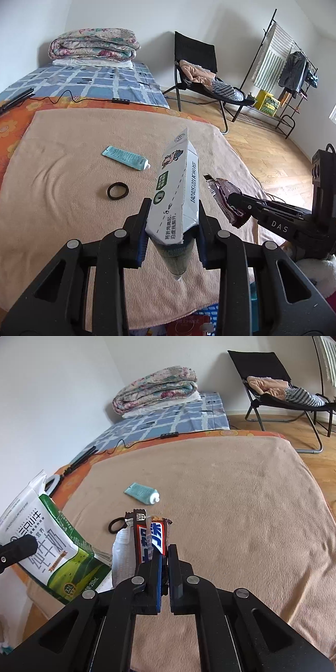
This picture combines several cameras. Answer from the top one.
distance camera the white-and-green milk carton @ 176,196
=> That's 9.4 centimeters.
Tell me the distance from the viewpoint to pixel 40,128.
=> Approximately 30.8 centimeters.
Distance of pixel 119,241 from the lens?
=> It's about 7.0 centimeters away.
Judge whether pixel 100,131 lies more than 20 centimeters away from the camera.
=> Yep.
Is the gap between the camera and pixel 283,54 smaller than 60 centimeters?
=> Nope.
